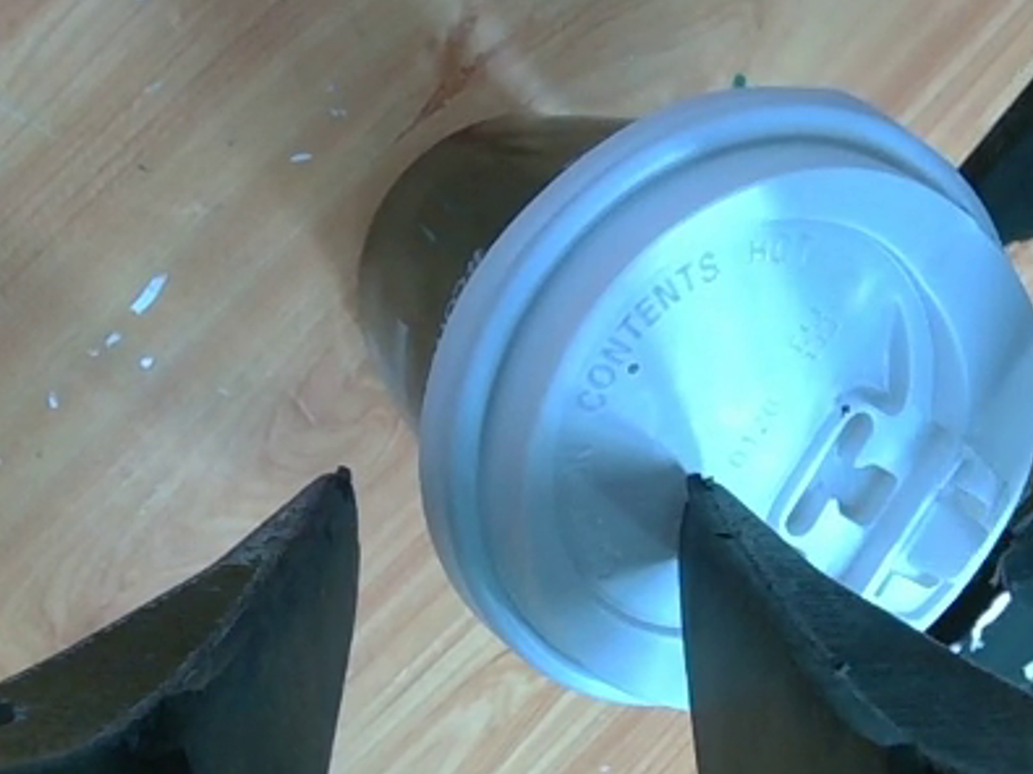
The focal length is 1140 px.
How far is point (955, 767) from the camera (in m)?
0.06
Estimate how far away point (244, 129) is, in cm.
20.9
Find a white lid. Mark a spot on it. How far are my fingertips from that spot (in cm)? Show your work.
Where the fingertips would meet: at (517, 499), depth ~ 14.9 cm
White lid: at (741, 317), depth ~ 14.1 cm
Ahead = object depth - fingertip depth = 14.1 - 14.9 = -0.8 cm
Right of the fingertips ~ 2.8 cm
Down from the fingertips ~ -2.3 cm
Straight-line distance = sqrt(ahead**2 + right**2 + down**2) = sqrt((-0.8)**2 + 2.8**2 + (-2.3)**2) = 3.7 cm
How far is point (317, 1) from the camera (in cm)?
20.8
